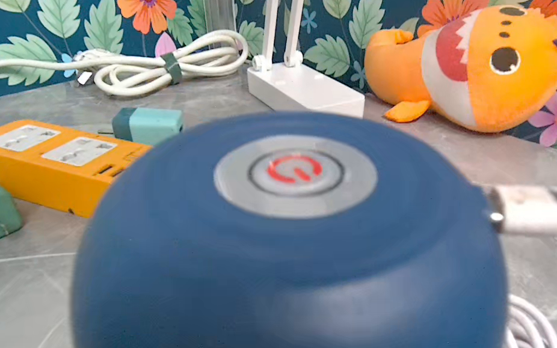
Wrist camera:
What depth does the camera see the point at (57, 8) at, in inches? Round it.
21 in.
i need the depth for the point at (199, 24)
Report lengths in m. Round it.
0.65 m.
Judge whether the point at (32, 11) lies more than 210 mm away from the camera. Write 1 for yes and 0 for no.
1
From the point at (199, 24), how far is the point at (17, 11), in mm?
226 mm.
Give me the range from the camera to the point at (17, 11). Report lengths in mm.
500 mm.
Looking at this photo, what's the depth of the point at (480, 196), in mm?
74 mm.
